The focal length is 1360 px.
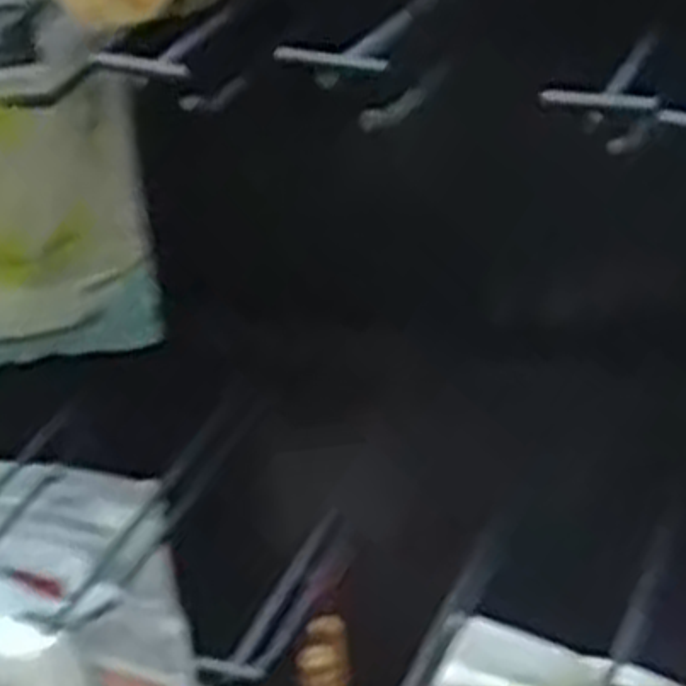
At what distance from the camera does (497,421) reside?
117.0 cm

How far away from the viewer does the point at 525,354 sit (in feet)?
3.60

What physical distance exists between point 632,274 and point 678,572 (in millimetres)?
316

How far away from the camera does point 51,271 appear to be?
850 millimetres

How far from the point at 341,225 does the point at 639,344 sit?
0.27 meters

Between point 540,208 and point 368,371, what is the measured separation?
29.4cm

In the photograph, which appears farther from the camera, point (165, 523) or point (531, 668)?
point (165, 523)

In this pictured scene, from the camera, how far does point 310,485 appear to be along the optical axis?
132.3 cm

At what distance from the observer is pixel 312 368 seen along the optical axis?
1237mm

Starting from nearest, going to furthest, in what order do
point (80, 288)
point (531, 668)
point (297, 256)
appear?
point (531, 668) < point (80, 288) < point (297, 256)

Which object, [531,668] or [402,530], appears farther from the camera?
[402,530]

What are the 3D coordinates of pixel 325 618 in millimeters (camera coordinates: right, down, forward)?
(-11, 174, 843)

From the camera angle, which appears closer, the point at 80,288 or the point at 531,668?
the point at 531,668

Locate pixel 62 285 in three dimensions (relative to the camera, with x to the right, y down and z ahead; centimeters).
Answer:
(-17.8, -3.6, 86.2)

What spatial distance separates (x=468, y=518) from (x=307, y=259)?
29.4 cm

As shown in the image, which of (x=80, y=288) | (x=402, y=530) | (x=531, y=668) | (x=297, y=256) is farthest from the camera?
(x=402, y=530)

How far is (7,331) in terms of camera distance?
879 millimetres

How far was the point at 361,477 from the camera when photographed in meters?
1.29

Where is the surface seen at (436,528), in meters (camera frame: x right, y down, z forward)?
(0.090, 0.177, 1.287)

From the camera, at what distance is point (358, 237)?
43.97 inches

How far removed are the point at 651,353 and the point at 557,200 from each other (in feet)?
0.45

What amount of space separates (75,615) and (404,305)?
0.46 meters

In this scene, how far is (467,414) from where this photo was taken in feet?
3.90
